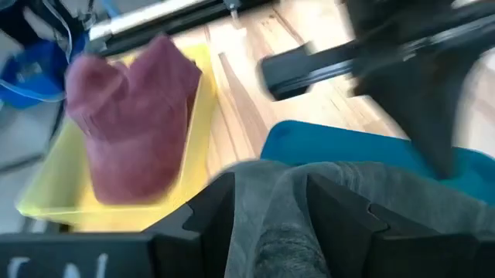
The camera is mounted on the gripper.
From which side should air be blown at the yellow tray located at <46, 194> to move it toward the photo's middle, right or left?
left
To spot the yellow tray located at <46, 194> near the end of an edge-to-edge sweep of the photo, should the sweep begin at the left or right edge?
right
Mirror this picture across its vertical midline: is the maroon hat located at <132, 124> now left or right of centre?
right
